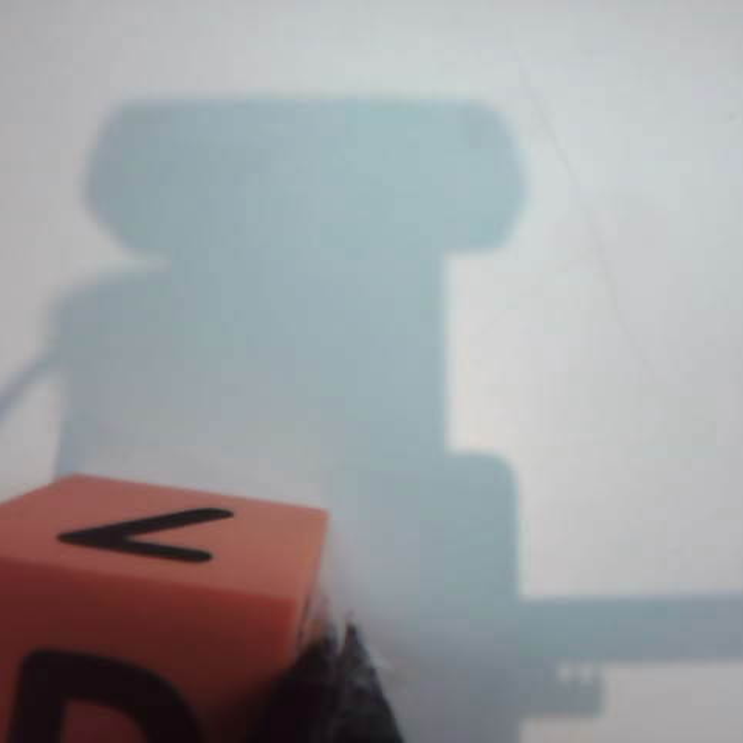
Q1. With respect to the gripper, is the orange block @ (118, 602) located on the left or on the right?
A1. left

